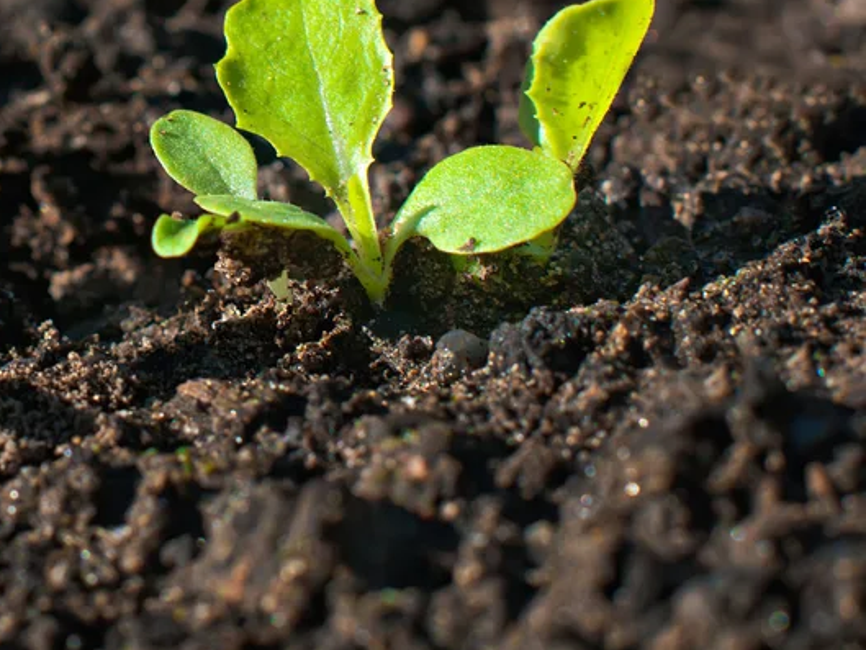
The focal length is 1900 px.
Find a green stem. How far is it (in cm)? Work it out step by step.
Pixel: (364, 236)
Endpoints: (352, 176), (377, 302)
Apparent size = √((377 − 352)² + (302 − 176)²) = 128 px
True size ≈ 1.3 cm
Depth = focal length × true size / apparent size = 1900 × 1.3 / 128 = 19.3 cm
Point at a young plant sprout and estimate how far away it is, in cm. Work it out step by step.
Pixel: (347, 102)
Endpoints: (151, 141), (608, 107)
Apparent size = √((608 − 151)² + (141 − 107)²) = 458 px
True size ≈ 4.6 cm
Depth = focal length × true size / apparent size = 1900 × 4.6 / 458 = 19.1 cm
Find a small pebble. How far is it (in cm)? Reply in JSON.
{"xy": [459, 354], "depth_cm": 18.7}
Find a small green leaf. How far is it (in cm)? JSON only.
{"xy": [315, 82], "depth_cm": 19.4}
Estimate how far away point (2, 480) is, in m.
0.176
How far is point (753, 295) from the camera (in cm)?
18.6
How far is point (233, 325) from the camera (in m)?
0.196
